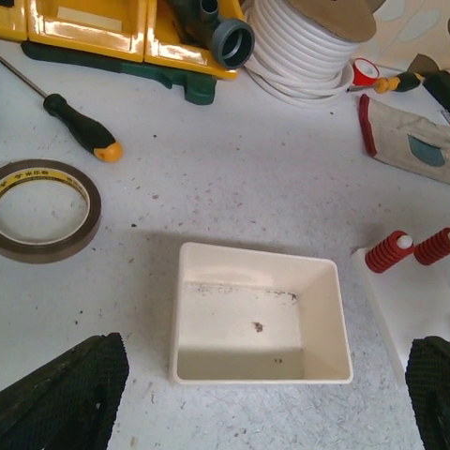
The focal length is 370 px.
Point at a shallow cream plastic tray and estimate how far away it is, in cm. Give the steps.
Pixel: (259, 318)
Edge pixels: (261, 252), (261, 382)
Size in the image = 382 − 252 = 130 px
Physical size ≈ 12.2 cm
Depth = focal length × physical size / size in the image = 370 × 12.2 / 130 = 34.7 cm
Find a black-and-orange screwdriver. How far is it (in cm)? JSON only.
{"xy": [90, 133], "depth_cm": 36.8}
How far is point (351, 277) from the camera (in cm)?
43.4
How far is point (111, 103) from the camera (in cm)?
42.9
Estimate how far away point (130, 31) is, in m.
0.447
